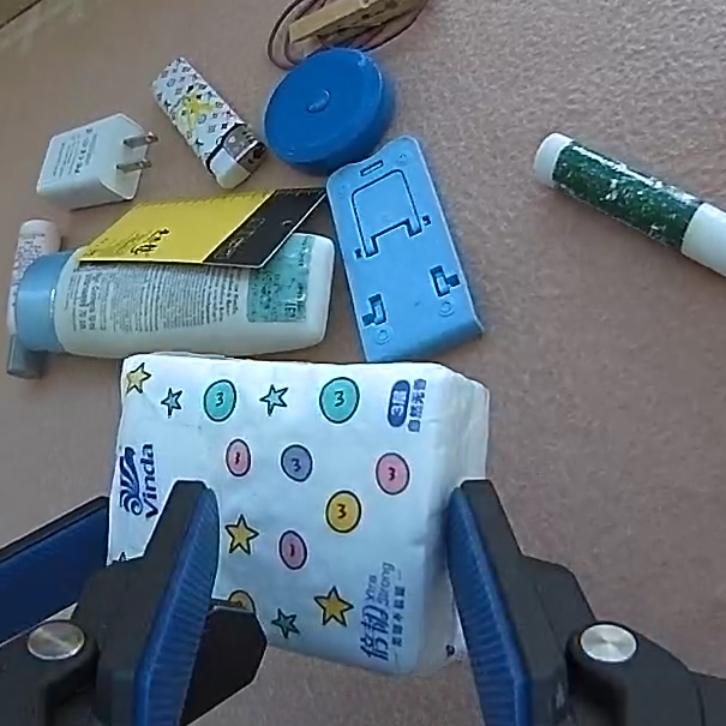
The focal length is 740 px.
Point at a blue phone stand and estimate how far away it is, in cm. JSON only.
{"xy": [411, 259], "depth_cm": 22.9}
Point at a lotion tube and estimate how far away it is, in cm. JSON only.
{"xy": [195, 301], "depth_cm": 24.5}
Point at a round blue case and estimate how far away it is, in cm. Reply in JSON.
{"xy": [333, 109], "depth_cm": 25.8}
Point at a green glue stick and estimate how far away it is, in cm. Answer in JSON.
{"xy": [645, 205], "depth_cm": 18.8}
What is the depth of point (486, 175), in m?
0.233
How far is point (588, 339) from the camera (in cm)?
20.0
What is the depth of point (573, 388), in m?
0.197
